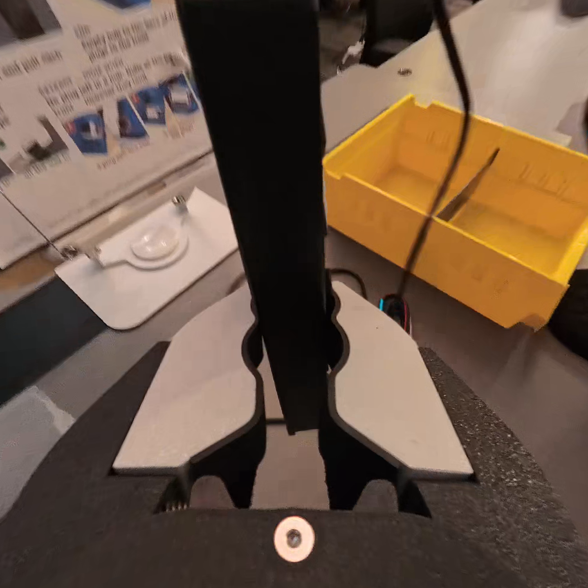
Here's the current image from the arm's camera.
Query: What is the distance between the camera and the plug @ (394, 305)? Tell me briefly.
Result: Its depth is about 0.388 m.
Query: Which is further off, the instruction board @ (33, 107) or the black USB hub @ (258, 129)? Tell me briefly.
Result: Looks like the instruction board.
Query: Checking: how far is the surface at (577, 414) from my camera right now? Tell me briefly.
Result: I'd say 0.322 m.
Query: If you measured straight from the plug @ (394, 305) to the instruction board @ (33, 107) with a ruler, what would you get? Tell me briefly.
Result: Roughly 0.366 m.
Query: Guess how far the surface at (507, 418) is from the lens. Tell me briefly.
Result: 0.321 m from the camera.
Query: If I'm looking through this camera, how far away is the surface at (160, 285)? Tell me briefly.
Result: About 0.414 m from the camera.
